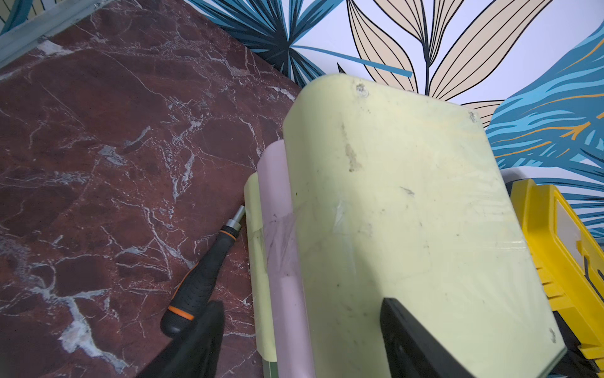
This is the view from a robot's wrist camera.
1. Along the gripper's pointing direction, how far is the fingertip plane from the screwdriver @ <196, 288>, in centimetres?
10.0
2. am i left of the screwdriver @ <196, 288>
no
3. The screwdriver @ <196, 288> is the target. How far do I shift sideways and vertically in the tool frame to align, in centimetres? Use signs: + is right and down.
[-11.6, 10.9]
